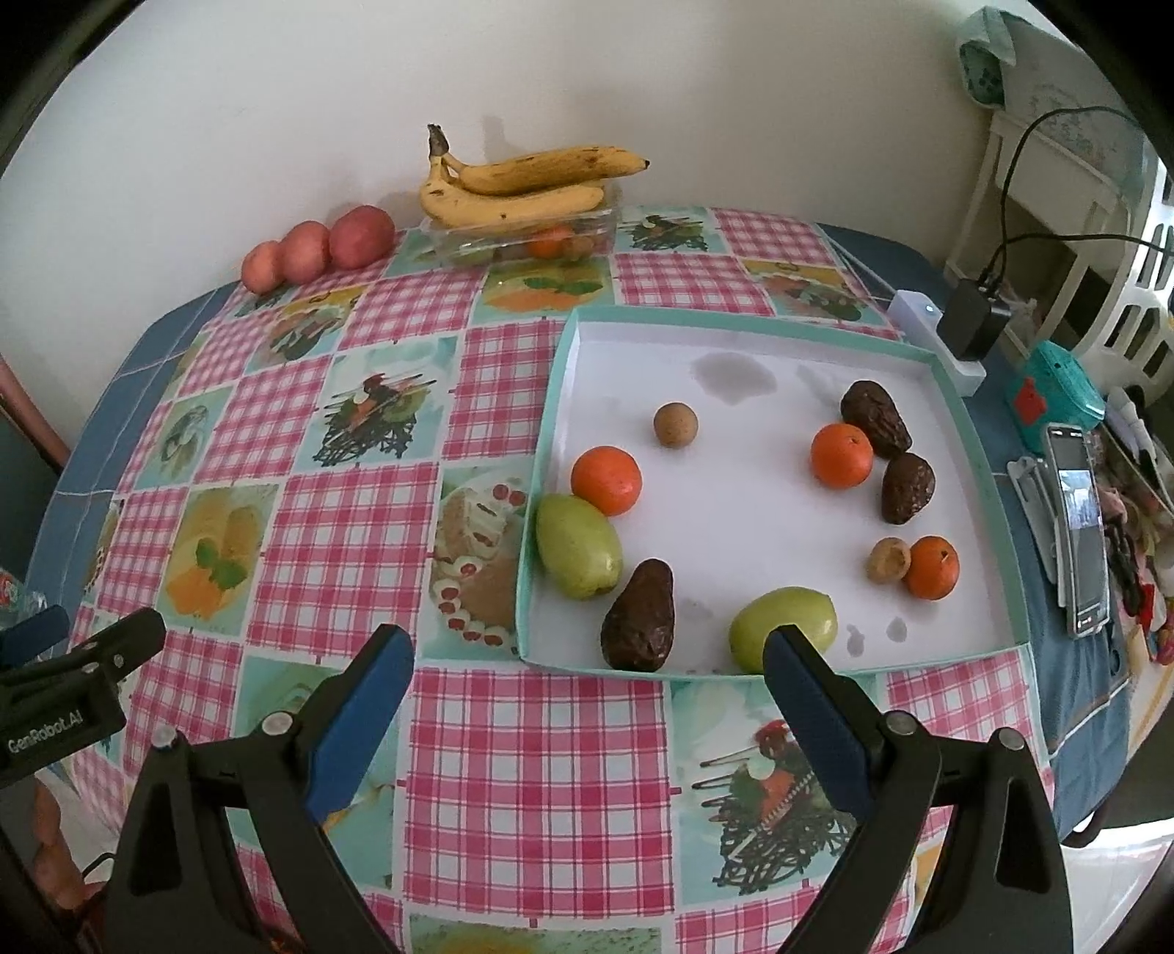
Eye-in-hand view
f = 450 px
[request] I'm wondering whether the wrinkled dark avocado seen at (637, 624) is less wide than 6 centimeters.
[a] No
[b] Yes
[reply] b
[request] Which is the more faraway one, the wrinkled dark avocado seen at (637, 624) or the small brown fruit seen at (674, 425)?
[a] the small brown fruit
[b] the wrinkled dark avocado
[reply] a
